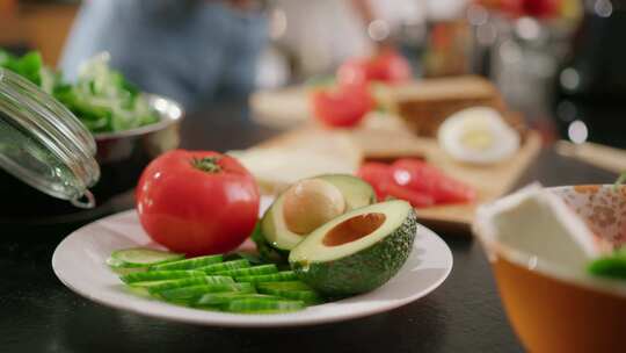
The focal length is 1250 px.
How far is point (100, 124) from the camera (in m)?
0.913
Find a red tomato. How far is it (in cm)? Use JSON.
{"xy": [197, 202], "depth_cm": 80.7}
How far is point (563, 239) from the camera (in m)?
0.624
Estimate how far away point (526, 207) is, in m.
0.641
